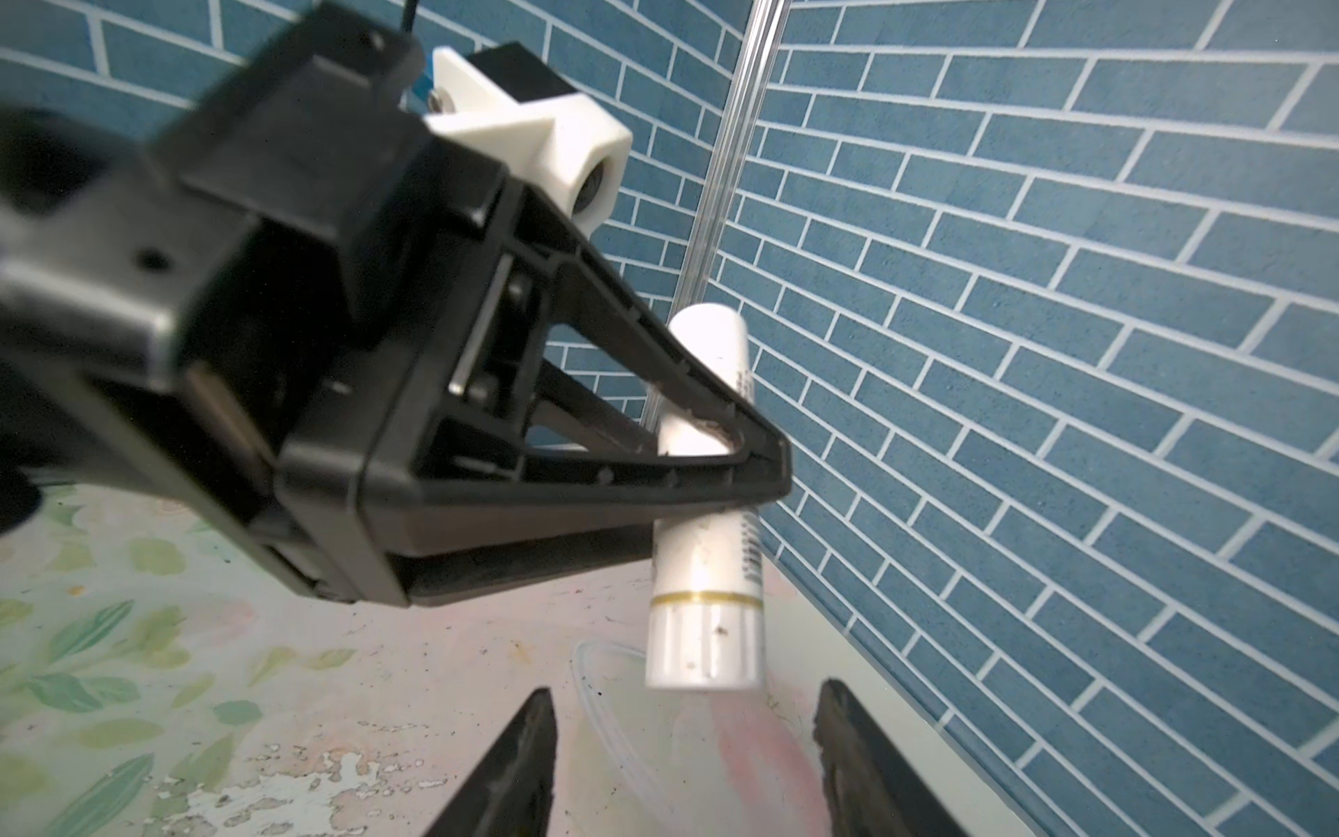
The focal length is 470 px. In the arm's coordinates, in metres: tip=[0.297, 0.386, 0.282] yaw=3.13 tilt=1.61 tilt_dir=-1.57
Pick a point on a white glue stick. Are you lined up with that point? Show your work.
White glue stick: at (704, 643)
Where the gripper would land if it went straight down: (675, 708)
Offset right in the picture ≈ 0.001 m
Offset up in the picture ≈ 0.002 m
Picture right, in the arm's axes = (cos(yaw), sin(yaw)) = (cos(3.13), sin(3.13)) = (-1.000, 0.012)
Picture up, in the arm's axes = (-sin(yaw), cos(yaw)) = (-0.012, -1.000)
Move = offset right · picture right + offset up · picture up = 0.001 · (-1.000, 0.012) + 0.002 · (-0.012, -1.000) = (-0.001, -0.002) m
New position = tip + move = (0.297, 0.386) + (-0.001, -0.002) = (0.296, 0.384) m
Length of the move = √((-0.001)² + (-0.002)²) = 0.002 m
Lined up (within 0.02 m)? 0.002 < 0.02, so yes
